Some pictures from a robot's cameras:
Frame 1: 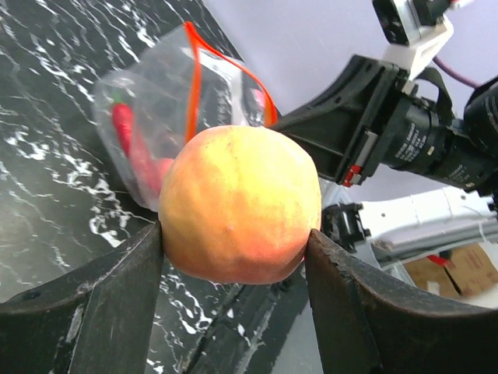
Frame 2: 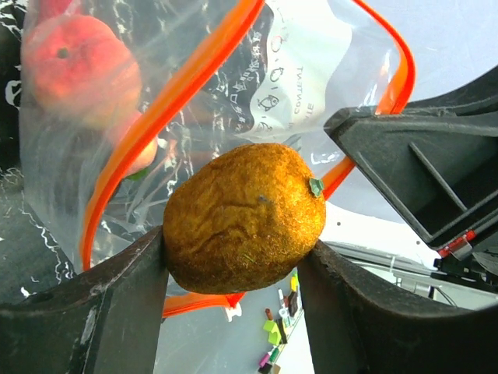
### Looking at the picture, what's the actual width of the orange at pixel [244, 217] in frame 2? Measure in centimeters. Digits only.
6.3

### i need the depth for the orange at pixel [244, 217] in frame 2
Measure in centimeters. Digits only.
10.8

